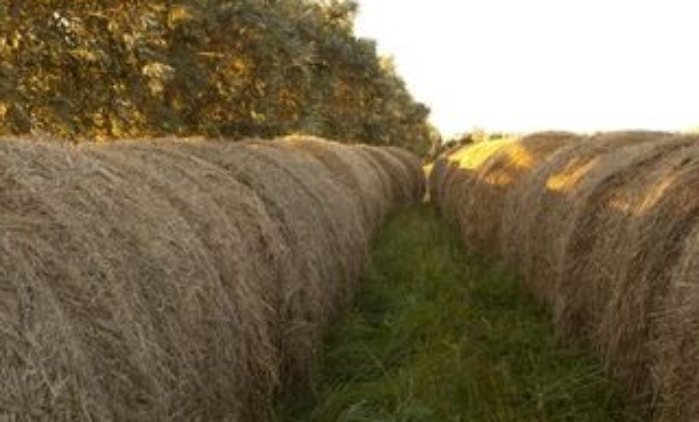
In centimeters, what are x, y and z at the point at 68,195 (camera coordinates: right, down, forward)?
(-125, -7, 412)

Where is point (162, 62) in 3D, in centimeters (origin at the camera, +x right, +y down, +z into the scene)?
(-471, -379, 2297)

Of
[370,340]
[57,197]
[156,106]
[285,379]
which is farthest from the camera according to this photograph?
[156,106]

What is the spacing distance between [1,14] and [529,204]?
472 inches

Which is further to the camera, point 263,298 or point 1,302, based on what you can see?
point 263,298

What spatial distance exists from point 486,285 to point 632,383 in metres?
5.90

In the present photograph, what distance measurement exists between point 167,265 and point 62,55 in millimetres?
18142

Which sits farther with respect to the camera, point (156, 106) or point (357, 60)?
point (357, 60)

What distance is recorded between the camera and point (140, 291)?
13.5 ft

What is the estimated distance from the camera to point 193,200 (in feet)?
18.5

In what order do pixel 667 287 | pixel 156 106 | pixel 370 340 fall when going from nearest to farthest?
pixel 667 287 → pixel 370 340 → pixel 156 106

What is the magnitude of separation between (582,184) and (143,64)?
16.4 meters

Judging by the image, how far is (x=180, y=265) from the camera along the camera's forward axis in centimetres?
473

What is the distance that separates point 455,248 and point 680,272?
1323 centimetres

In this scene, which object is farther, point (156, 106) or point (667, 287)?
point (156, 106)

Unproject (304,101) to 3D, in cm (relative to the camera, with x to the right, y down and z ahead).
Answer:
(-196, -489, 3980)

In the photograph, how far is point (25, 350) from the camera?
2.94 m

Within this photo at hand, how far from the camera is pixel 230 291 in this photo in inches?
211

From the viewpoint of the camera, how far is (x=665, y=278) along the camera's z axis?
18.2ft

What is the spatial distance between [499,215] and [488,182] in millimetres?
2029

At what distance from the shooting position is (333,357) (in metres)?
8.14

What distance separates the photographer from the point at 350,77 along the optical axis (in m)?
59.9

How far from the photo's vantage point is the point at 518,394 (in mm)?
6608
